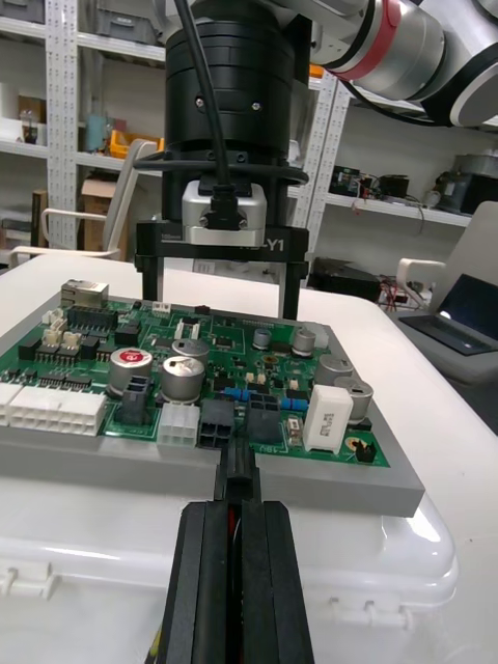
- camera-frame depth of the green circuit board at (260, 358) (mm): 237
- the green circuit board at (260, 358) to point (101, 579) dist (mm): 131
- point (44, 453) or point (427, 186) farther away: point (427, 186)
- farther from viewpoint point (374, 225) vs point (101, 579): point (374, 225)
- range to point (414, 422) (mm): 481
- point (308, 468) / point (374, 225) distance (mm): 2953
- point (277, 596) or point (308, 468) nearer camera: point (277, 596)
